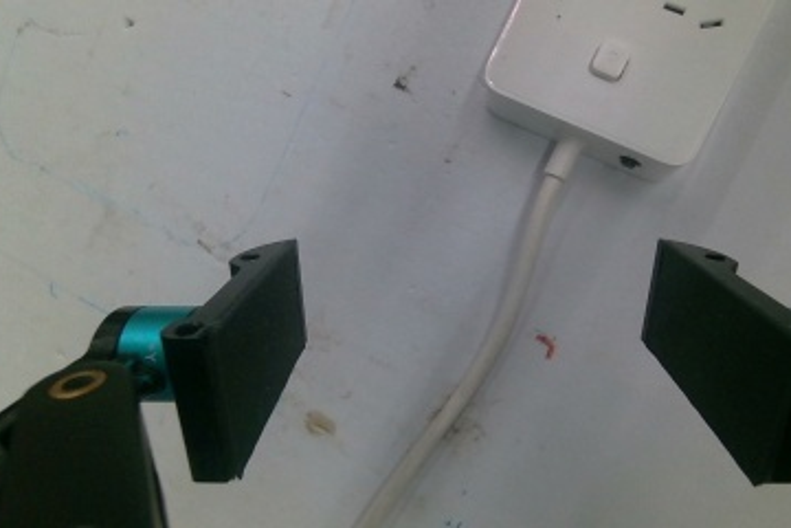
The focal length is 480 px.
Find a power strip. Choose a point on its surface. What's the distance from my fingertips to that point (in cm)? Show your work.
Where the fingertips would meet: pixel (473, 295), depth ≈ 11.4 cm
Power strip: pixel (611, 71), depth ≈ 17.6 cm
Ahead = object depth - fingertip depth = 17.6 - 11.4 = 6.2 cm
Right of the fingertips ≈ 5.7 cm
Down from the fingertips ≈ -7.9 cm
Distance = √(ahead² + right² + down²) = √(6.2² + 5.7² + (-7.9)²) = 11.5 cm
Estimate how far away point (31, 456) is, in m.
0.05
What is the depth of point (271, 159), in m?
0.23
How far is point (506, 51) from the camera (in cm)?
18.5
